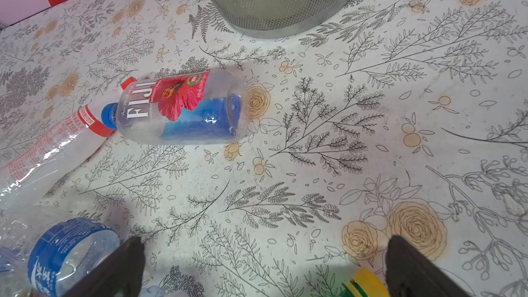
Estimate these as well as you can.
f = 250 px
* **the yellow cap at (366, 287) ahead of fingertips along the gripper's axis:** 0.036m
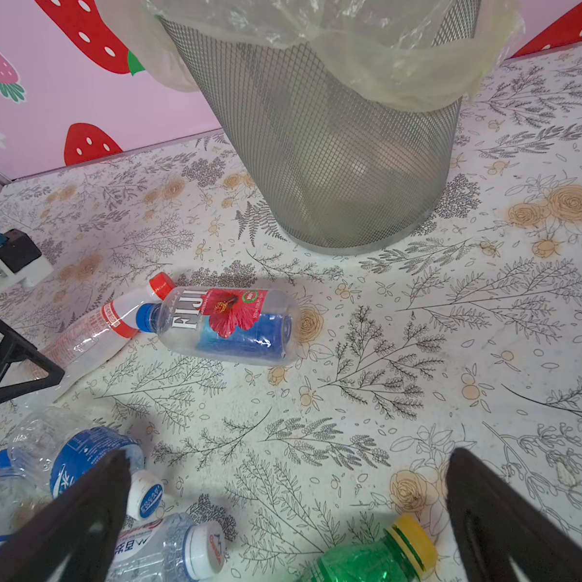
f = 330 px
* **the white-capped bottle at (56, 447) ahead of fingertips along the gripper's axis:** 0.145m
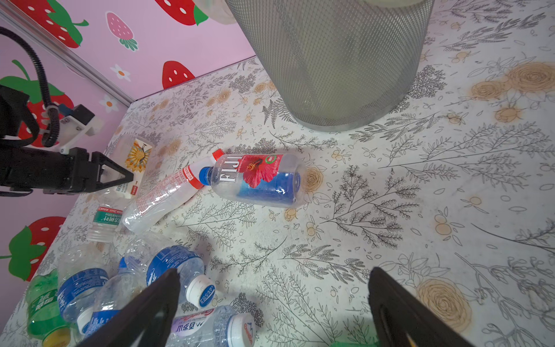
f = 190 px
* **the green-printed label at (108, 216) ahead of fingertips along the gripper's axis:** 0.235m
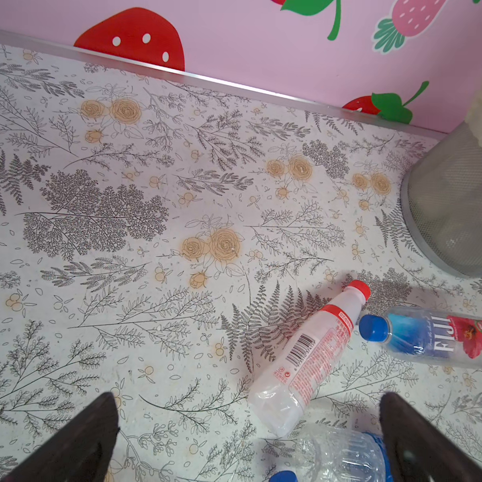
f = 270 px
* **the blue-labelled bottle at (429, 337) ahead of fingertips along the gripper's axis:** 0.176m
